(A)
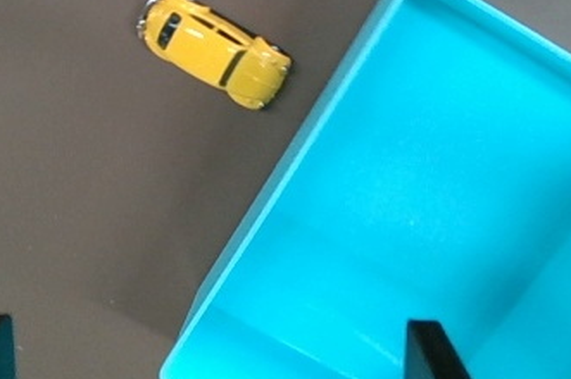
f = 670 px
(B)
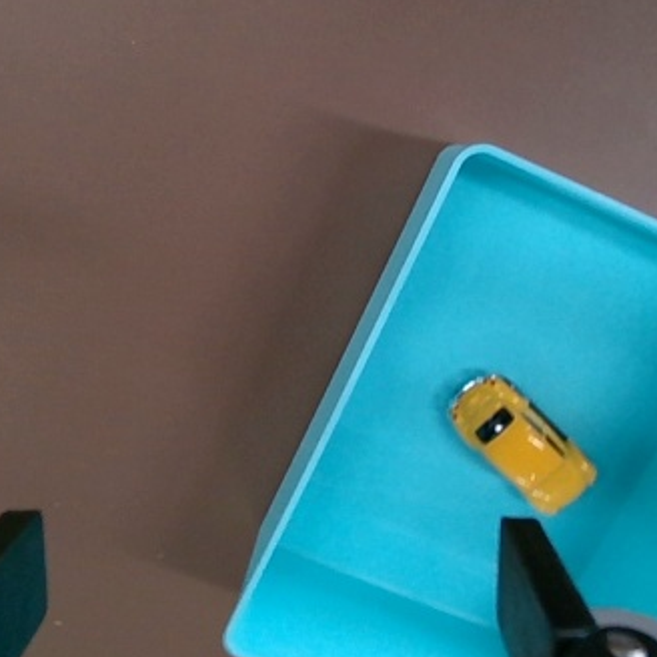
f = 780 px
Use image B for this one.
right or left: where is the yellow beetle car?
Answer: right
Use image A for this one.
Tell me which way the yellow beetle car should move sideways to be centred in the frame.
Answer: right
